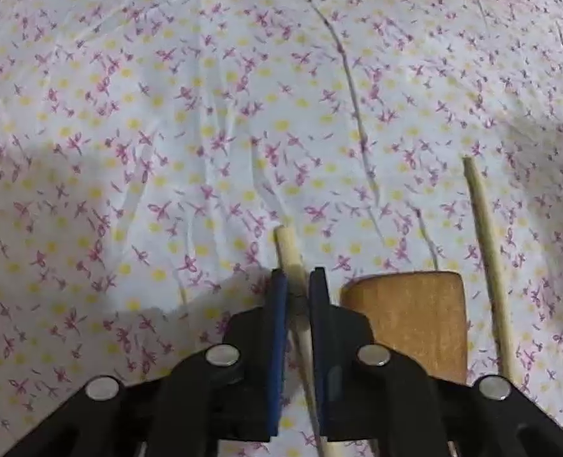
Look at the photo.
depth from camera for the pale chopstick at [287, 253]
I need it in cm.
I'd estimate 13.4 cm.

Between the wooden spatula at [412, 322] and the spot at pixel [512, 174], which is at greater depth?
I think the spot at pixel [512, 174].

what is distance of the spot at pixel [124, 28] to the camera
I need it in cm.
The depth is 14.2 cm.

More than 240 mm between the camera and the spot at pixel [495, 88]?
no

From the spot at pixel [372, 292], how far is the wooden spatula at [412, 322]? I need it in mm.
I get 18 mm.

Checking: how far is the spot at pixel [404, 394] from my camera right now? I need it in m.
Approximately 0.065 m.

